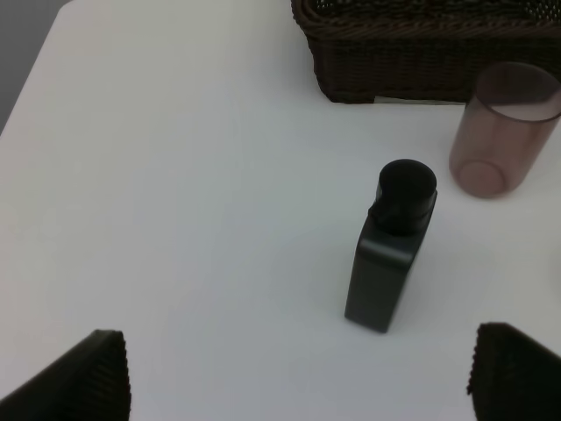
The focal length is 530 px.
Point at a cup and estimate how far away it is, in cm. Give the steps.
Position in the image: (504, 132)
Edge pixels: (478, 196), (533, 65)
Apparent size = sqrt((533 - 478)^2 + (196 - 65)^2) = 142 px
True size: about 10.8 cm
Distance from the camera = focal length * true size / apparent size = 530 * 10.8 / 142 = 40.3 cm
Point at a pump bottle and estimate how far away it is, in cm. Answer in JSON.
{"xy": [390, 254], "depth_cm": 29.7}
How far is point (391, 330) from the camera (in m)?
0.382
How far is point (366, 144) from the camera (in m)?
0.484
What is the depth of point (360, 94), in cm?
50.2
